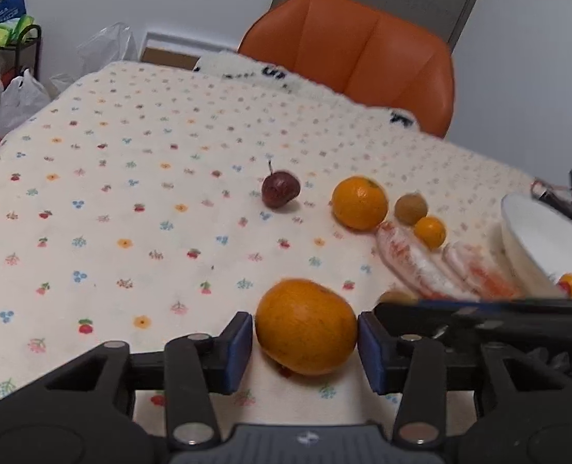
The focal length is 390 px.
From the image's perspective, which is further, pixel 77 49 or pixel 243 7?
pixel 243 7

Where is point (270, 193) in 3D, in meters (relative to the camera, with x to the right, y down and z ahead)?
(-0.010, -0.025, 0.252)

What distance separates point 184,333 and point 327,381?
0.067 meters

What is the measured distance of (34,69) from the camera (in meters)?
1.389

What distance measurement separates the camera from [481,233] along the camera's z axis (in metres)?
0.338

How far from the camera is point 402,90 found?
0.771 meters

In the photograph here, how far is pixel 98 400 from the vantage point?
0.064 metres

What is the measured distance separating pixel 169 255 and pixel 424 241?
7.17 inches

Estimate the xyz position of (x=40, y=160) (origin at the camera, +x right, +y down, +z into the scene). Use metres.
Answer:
(-0.168, -0.048, 0.221)

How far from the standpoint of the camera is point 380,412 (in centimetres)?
15.7

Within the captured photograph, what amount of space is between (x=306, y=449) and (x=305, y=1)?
2.963ft

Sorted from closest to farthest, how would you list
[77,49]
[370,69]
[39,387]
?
[39,387] < [370,69] < [77,49]

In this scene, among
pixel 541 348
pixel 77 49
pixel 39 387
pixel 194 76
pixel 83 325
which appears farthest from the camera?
pixel 77 49

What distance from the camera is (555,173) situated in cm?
101.8

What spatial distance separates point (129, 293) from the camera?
0.552 ft

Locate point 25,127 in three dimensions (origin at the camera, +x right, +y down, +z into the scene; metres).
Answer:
(-0.205, -0.081, 0.243)

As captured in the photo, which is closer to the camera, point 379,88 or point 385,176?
point 385,176

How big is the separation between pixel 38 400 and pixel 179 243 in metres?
0.149

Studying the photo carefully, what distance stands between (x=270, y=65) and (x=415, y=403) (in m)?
0.767

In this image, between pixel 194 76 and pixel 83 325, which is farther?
pixel 194 76

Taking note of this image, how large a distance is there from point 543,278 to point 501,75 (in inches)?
56.12

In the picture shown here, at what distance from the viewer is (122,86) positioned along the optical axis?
0.355m

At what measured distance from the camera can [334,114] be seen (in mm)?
473
